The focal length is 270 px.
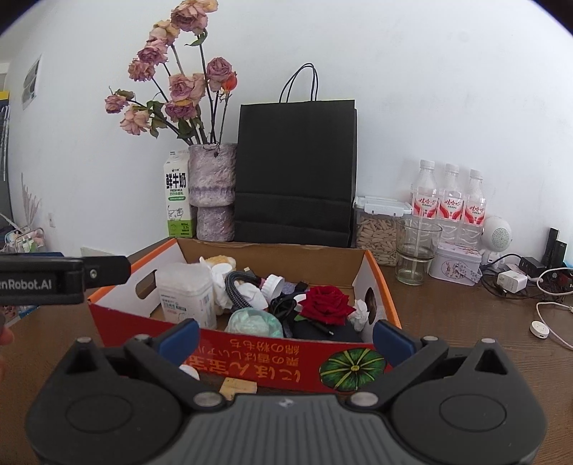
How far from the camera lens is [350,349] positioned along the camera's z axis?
205 millimetres

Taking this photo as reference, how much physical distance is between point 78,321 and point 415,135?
2.446ft

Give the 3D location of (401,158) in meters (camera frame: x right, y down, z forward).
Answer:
(0.260, -0.227, 0.538)

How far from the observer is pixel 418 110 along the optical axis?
1.588ft

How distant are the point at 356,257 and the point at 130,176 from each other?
0.818 meters

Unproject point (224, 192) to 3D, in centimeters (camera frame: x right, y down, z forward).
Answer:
(-14.6, -15.1, 58.7)

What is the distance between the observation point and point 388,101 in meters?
0.498

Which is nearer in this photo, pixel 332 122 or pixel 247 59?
pixel 332 122

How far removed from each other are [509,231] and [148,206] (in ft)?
3.439

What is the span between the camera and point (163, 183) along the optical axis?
76.0 cm

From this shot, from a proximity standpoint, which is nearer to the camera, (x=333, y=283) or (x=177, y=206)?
(x=333, y=283)

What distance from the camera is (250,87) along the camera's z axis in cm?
57.6

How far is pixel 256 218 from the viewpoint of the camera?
57.7 centimetres

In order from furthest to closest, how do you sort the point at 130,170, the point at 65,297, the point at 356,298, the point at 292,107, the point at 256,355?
1. the point at 130,170
2. the point at 292,107
3. the point at 356,298
4. the point at 256,355
5. the point at 65,297

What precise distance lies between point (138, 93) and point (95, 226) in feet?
2.002

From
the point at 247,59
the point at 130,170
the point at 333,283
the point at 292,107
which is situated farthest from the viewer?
the point at 130,170

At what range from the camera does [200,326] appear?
11.30 inches

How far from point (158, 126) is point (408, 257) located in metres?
0.609

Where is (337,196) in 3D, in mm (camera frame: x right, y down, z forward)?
(97, -120, 501)

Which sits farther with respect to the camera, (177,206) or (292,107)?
(177,206)

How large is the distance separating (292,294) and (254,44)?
0.639m

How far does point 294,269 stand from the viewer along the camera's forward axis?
0.435 meters

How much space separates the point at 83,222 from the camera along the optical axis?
0.983 meters
